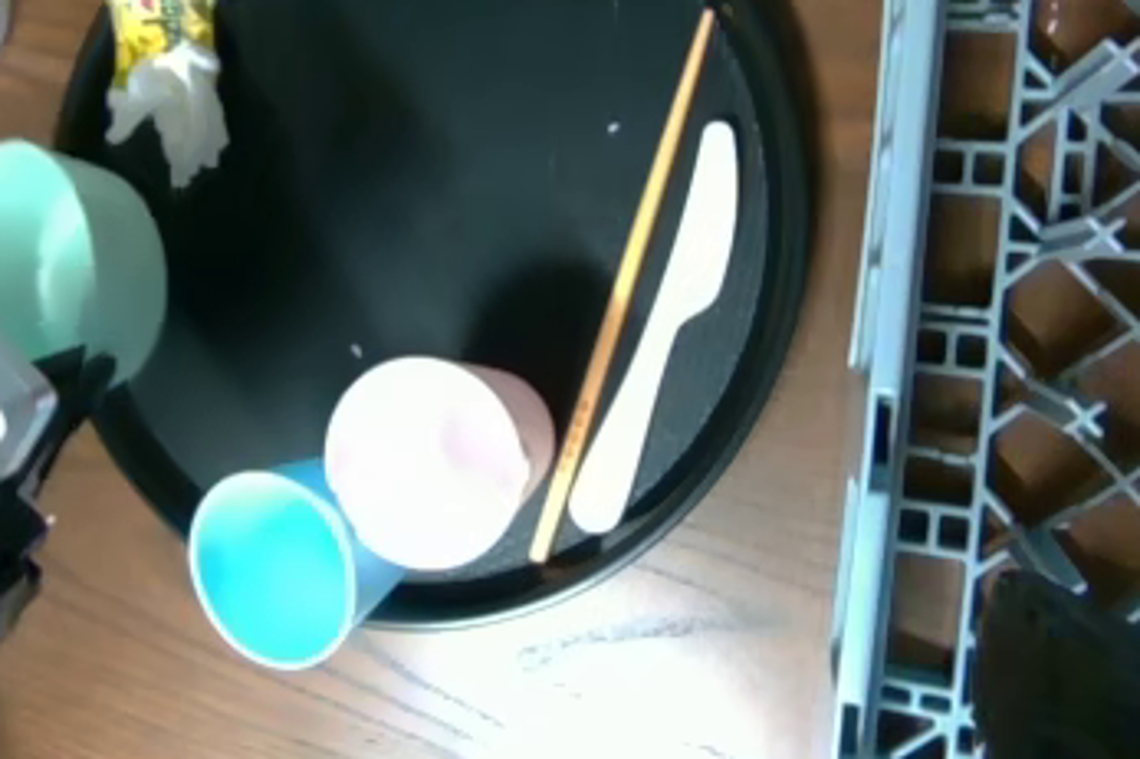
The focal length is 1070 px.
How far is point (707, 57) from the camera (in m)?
0.43
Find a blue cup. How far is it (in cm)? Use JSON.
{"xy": [294, 583], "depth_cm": 42.3}
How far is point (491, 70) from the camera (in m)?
0.47
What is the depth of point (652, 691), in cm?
44.7
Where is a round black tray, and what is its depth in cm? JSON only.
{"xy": [455, 37], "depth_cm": 47.6}
